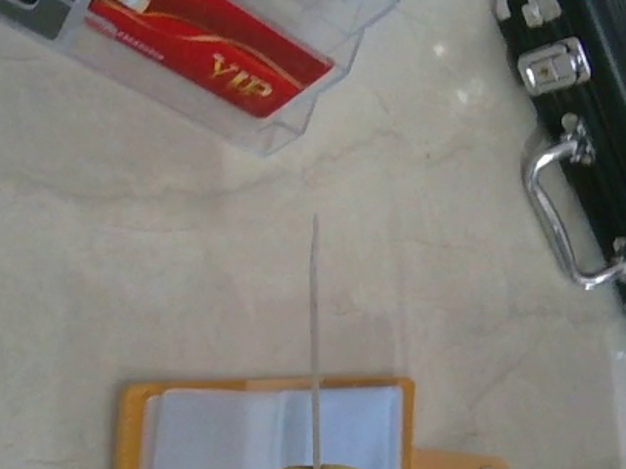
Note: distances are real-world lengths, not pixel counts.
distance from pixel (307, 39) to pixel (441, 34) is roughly 0.097 m
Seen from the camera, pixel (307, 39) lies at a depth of 0.310 m.
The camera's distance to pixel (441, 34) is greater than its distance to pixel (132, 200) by 0.109 m.
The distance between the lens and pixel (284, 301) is 0.291 m.
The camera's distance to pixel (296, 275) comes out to 0.296 m.
